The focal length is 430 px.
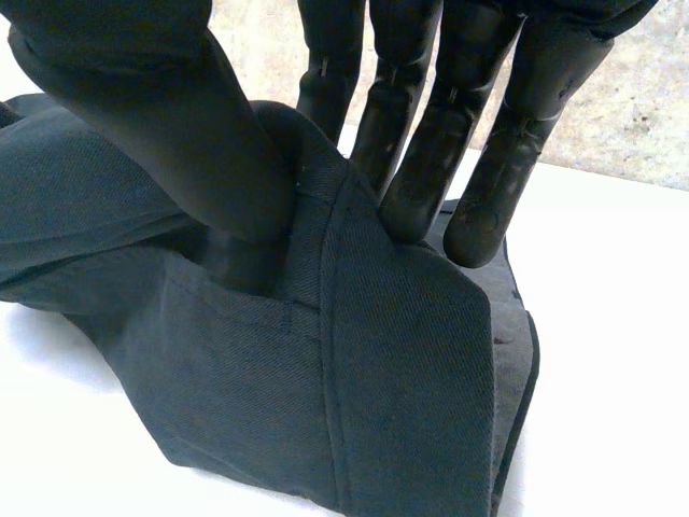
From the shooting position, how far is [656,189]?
20.86 inches

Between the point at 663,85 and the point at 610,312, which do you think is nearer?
the point at 610,312

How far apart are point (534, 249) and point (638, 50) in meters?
0.30

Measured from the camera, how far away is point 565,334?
0.33 m

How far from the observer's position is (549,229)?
44.4cm

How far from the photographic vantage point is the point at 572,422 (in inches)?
10.46

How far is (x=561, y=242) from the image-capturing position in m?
0.42

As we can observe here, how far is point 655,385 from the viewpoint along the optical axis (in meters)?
0.28

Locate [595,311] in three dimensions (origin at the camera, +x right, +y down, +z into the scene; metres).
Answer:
(0.208, 0.046, 0.343)

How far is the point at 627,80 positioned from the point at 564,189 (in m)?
0.15

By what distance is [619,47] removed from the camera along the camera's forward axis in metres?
0.51

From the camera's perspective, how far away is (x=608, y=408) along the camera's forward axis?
273 mm

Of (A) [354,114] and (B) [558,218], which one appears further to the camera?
(A) [354,114]

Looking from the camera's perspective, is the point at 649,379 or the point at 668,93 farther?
the point at 668,93

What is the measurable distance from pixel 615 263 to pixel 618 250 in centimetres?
2.4

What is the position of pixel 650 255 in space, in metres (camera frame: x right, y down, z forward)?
(0.293, 0.001, 0.397)

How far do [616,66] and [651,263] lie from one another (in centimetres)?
27.9

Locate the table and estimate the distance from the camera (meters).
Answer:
(614, 322), 0.332 meters

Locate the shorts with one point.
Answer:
(355, 399)
